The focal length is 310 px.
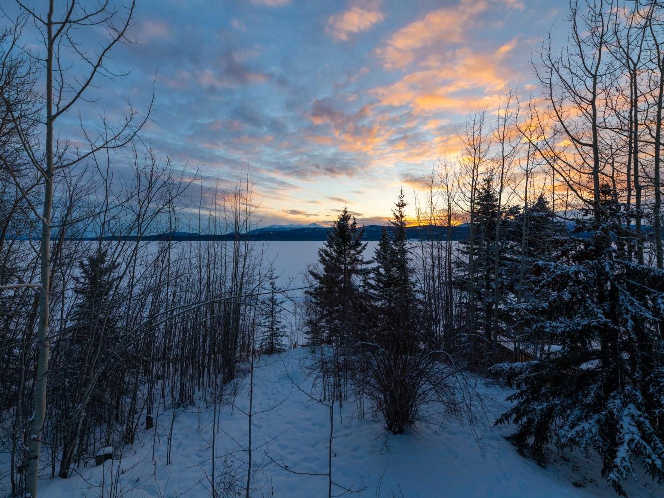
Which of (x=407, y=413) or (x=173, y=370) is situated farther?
(x=173, y=370)

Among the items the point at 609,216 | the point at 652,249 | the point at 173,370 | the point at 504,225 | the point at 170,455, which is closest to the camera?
the point at 652,249

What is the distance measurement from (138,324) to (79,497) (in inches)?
158

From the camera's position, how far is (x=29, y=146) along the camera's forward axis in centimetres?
276

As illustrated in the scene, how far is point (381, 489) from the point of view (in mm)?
5125

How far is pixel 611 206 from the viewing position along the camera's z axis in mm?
5467

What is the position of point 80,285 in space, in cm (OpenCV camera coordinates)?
(-763, 111, 936)

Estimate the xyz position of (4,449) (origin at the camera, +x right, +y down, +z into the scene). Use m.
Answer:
(-6.31, 3.87, 5.94)

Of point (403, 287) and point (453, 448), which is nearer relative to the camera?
point (453, 448)

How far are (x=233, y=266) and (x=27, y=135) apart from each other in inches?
371

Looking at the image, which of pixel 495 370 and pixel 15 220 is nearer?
pixel 15 220

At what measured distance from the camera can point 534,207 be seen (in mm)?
11758

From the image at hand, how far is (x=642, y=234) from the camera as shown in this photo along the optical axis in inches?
183

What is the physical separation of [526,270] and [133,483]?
1421cm

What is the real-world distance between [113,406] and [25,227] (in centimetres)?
402

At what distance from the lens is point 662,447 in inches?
166

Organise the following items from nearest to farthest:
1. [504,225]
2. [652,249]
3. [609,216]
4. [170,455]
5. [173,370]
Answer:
[652,249] < [609,216] < [170,455] < [173,370] < [504,225]

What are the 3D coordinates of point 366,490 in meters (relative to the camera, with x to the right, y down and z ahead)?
(0.58, 4.09, 5.17)

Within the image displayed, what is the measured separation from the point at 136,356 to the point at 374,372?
6786 mm

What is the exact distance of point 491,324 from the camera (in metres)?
14.6

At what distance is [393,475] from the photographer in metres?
5.37

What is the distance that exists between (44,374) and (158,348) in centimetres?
806

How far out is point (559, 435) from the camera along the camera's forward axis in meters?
4.91
